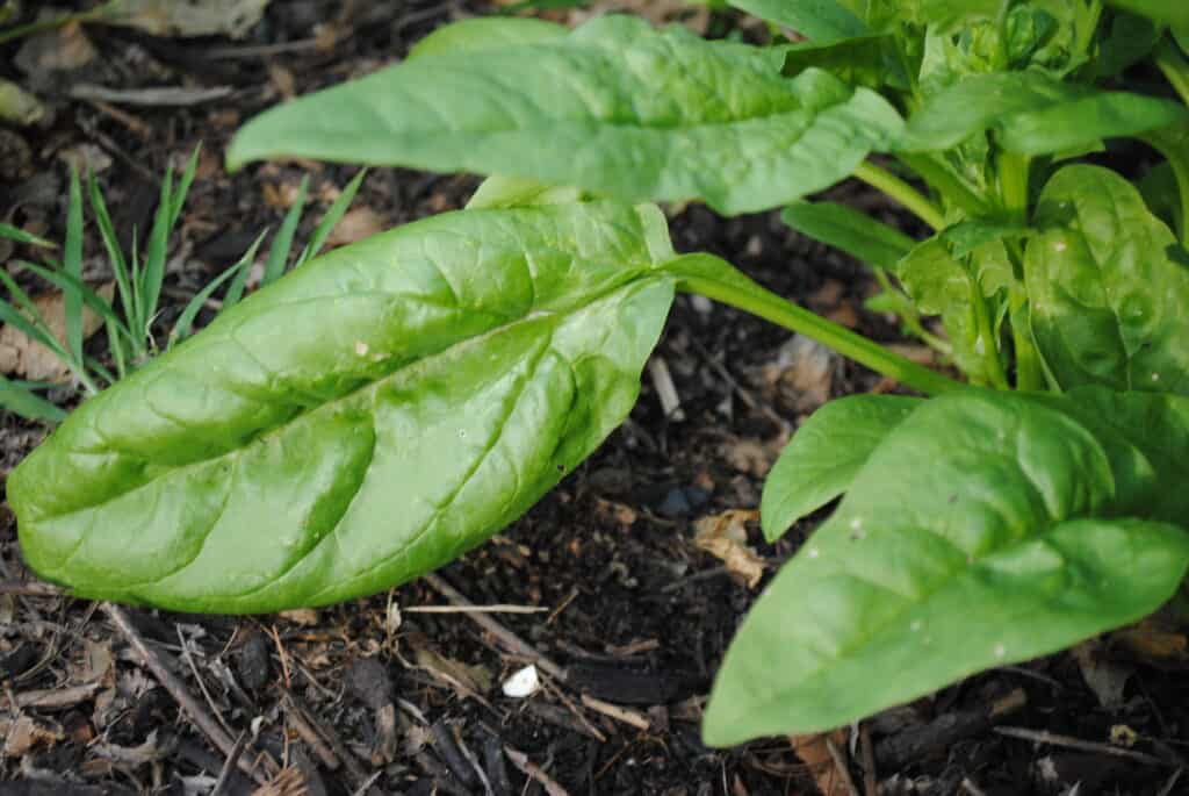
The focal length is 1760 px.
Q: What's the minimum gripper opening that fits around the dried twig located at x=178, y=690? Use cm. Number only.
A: 0.3
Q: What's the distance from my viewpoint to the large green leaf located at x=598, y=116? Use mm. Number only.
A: 280
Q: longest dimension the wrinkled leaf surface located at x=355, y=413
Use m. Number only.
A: 0.127
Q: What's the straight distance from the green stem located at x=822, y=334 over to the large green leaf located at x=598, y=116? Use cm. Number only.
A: 9.3
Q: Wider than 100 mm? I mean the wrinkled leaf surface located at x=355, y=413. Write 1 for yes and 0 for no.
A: 0
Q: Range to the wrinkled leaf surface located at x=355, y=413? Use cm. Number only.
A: 31.7
